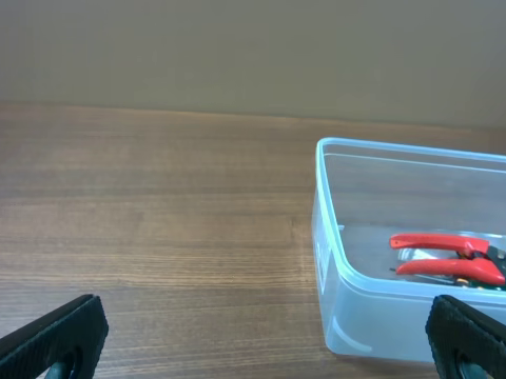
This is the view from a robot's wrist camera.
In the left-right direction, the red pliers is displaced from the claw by 20.6 cm right.
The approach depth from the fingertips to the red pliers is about 17.9 cm.
